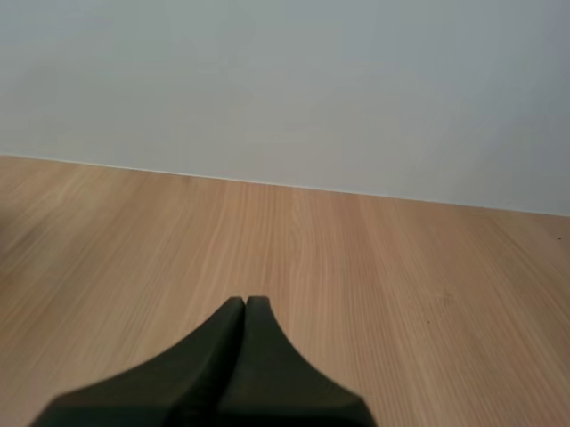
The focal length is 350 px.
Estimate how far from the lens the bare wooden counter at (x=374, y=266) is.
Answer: Its depth is about 33.8 centimetres.
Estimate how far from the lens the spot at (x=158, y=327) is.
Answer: Its depth is about 25.3 centimetres.
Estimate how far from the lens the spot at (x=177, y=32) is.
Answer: Its depth is about 33.7 centimetres.
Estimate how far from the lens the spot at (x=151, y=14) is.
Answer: Its depth is about 32.8 centimetres.
